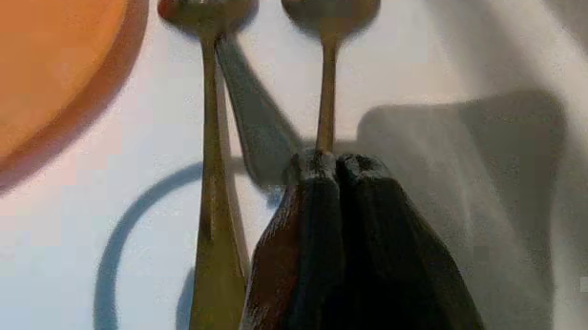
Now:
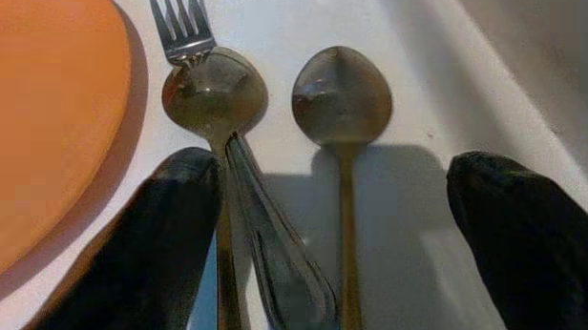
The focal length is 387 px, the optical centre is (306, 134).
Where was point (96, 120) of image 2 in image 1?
[99, 29]
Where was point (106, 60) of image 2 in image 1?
out of view
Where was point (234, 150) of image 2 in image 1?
[224, 47]
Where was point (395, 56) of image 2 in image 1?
out of view
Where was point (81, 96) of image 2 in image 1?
[86, 14]
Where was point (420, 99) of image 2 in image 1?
out of view
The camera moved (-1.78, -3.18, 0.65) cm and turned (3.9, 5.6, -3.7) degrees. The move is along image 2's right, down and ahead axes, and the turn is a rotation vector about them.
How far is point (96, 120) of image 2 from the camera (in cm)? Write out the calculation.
Same point in image 1: (99, 29)
Lens distortion: small
With the camera's turn undone = (99, 29) rotated by (-3.9, -5.6, 3.7) degrees = (59, 37)
Parallax in y = 37 - 120 = -83 px
Pixels from centre = 37 - 134 = -97 px
Depth = (focal length * move down - pixels from centre * move ahead) / parallax = (387 * (-3.18) - (-97) * 0.65) / (-83) = (-1230.66 - (-63.05)) / (-83) = -1167.61 / (-83) = 14.1 cm
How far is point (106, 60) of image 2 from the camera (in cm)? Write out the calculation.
Same point in image 1: out of view, so can't triangulate
Depth by eye ~ 16.2 cm
